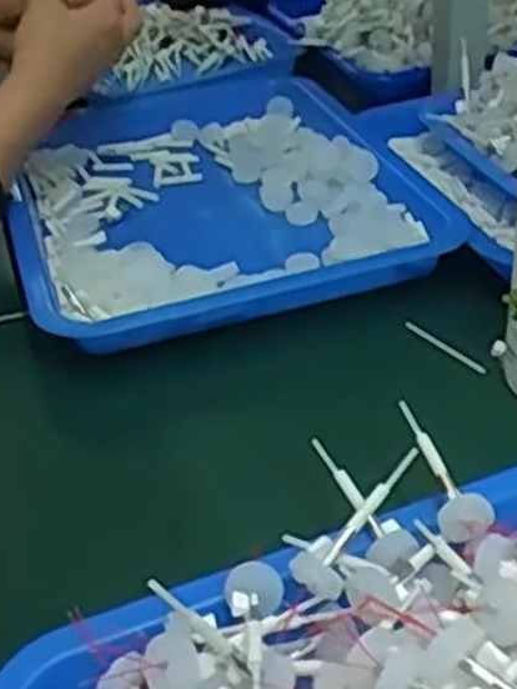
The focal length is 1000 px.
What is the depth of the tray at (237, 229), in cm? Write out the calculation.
Edges: (30, 318), (461, 217)
Real size ~ 30.6 cm
Size in the image = sqrt((461 - 30)**2 + (318 - 217)**2) = 443 px
Depth = focal length * real size / size in the image = 1000 * 30.6 / 443 = 69.1 cm
